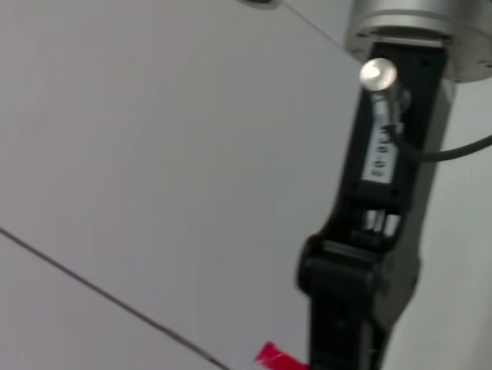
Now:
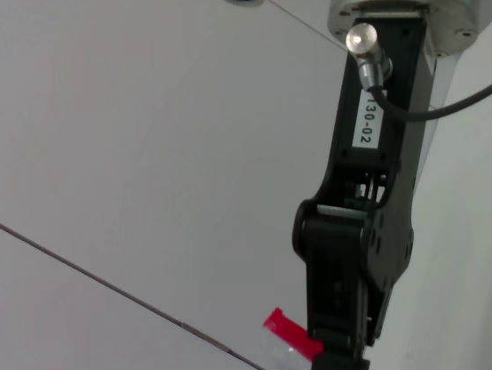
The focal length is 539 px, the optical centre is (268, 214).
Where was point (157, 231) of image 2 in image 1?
[148, 231]
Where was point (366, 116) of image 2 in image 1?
[378, 149]
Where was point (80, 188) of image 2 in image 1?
[72, 180]
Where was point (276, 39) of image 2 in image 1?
[286, 41]
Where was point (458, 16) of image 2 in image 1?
[482, 49]
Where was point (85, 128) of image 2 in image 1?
[82, 118]
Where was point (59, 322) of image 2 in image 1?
[38, 318]
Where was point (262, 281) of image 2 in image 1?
[251, 290]
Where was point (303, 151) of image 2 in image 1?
[304, 159]
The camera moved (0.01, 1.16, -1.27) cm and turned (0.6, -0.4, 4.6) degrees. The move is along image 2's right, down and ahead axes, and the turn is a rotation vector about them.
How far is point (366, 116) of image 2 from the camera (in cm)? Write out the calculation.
Match in image 1: (378, 149)
Lens distortion: small
Without the rotation = (378, 149) rotated by (-0.6, 0.4, -4.6) degrees = (376, 146)
Shift in y = 146 − 116 = 30 px
Pixels from centre = 146 − 214 = -68 px
Depth = (focal length × move down − pixels from centre × move ahead) / shift = (539 × 1.16 − (-68) × (-1.27)) / 30 = (625.24 − 86.36) / 30 = 538.88 / 30 = 18.0 cm
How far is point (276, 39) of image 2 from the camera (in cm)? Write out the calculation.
Match in image 1: (286, 41)
Lens distortion: small
Without the rotation = (286, 41) rotated by (-0.6, 0.4, -4.6) degrees = (276, 46)
Shift in y = 46 − 39 = 7 px, too small to triangulate
Estimated depth ≈ 60.1 cm
